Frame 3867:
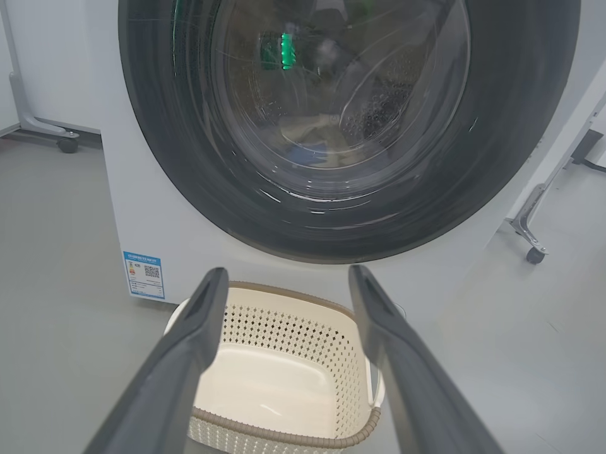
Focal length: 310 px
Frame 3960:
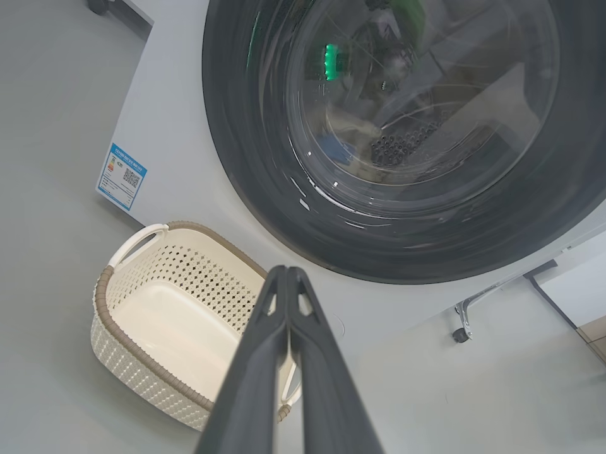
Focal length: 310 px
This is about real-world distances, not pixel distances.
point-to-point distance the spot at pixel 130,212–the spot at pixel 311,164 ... 31.1 centimeters
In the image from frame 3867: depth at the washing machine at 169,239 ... 45.8 centimeters
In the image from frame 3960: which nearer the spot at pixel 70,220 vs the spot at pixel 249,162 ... the spot at pixel 249,162
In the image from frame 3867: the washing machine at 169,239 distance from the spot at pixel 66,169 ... 69.0 centimeters
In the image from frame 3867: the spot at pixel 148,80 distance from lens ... 30.6 centimeters
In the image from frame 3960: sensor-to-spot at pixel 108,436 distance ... 34.4 centimeters
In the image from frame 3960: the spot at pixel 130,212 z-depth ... 48.9 centimeters
